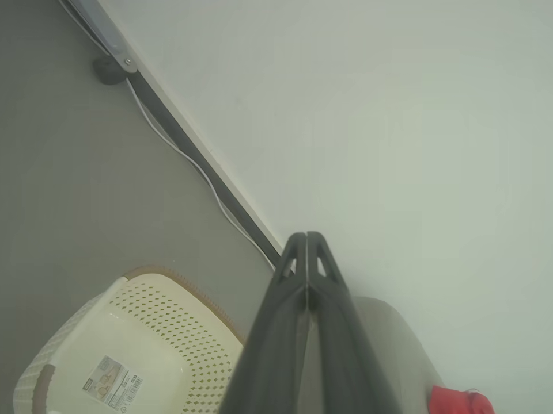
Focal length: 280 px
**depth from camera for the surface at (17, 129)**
493 mm from the camera.

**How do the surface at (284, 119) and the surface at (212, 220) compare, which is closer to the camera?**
The surface at (284, 119), it seems.

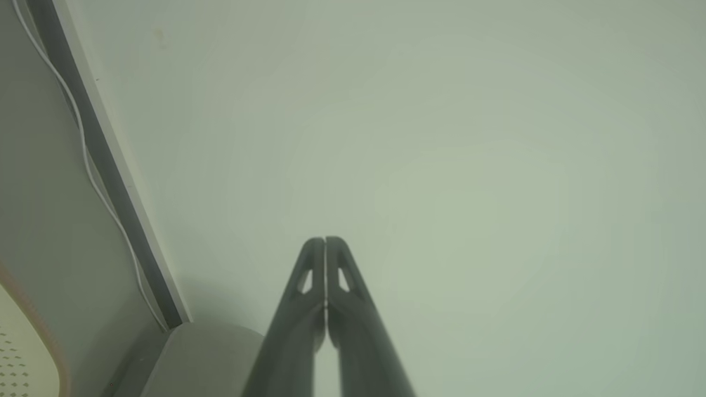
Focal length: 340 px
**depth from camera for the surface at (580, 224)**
727 mm from the camera.

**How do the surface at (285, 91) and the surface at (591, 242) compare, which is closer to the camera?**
The surface at (285, 91), it seems.

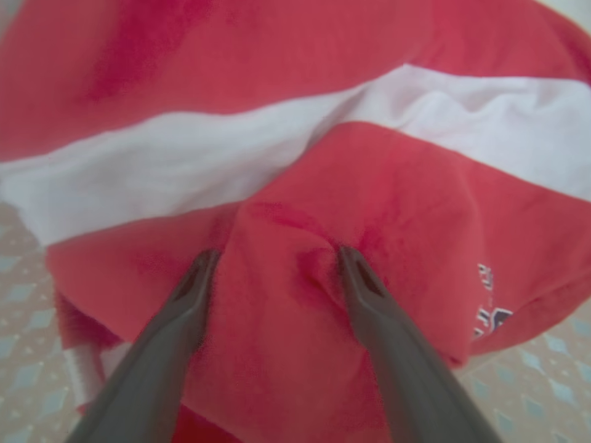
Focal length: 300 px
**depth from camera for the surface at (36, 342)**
114 mm from the camera.

